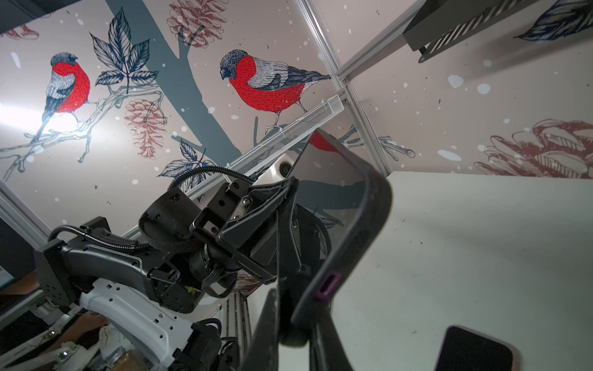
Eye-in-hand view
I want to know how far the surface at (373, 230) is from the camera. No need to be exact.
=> 6 cm.
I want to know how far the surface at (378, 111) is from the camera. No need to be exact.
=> 76 cm.
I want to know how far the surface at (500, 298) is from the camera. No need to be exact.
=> 31 cm.
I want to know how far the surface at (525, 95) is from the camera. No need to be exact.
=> 41 cm.
